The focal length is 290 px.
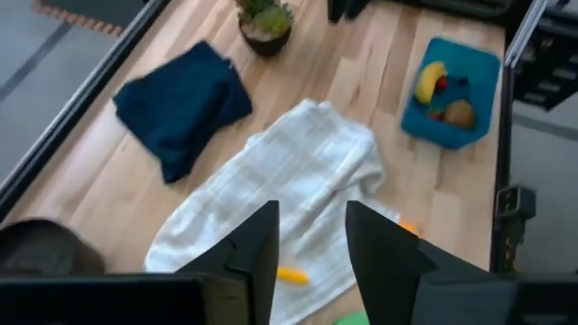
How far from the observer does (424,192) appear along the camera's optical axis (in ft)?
1.576

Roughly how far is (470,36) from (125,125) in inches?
28.34

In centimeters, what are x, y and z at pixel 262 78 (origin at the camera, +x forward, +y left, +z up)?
(57.2, 5.6, 16.9)

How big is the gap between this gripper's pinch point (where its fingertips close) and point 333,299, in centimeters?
35.2

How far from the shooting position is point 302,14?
25.43 inches

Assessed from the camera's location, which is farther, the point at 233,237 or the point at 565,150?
the point at 565,150

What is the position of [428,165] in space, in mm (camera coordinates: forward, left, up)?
(501, -236, -1)

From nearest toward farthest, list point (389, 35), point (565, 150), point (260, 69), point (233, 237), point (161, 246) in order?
point (233, 237)
point (161, 246)
point (260, 69)
point (389, 35)
point (565, 150)

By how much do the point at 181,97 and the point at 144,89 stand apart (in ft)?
0.265

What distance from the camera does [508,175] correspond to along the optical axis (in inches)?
19.49

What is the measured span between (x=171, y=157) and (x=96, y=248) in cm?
17.5

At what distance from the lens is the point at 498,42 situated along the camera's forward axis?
618 millimetres

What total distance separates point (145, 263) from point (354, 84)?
0.468 meters

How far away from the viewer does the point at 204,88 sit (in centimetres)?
52.1

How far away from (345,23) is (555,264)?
1.416 m

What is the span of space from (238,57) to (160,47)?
166 millimetres

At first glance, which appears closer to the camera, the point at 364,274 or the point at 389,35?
the point at 364,274

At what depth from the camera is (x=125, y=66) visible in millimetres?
580

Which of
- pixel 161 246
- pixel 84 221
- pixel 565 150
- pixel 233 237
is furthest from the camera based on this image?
pixel 565 150

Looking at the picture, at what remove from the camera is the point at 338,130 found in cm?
50.5

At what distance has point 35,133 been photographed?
150.1 cm

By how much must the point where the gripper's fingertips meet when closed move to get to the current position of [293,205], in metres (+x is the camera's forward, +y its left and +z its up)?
(0.341, 0.007, -0.043)

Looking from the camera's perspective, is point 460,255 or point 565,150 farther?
point 565,150

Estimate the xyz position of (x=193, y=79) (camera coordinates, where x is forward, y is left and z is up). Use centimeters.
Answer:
(55.5, 18.5, 16.2)

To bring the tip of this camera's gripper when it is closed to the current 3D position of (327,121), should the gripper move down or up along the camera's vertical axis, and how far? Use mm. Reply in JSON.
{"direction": "up", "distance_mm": 95}

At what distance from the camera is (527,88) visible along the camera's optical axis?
2.385ft

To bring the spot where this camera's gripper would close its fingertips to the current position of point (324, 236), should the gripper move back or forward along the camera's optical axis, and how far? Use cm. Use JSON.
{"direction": "forward", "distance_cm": 33.3}
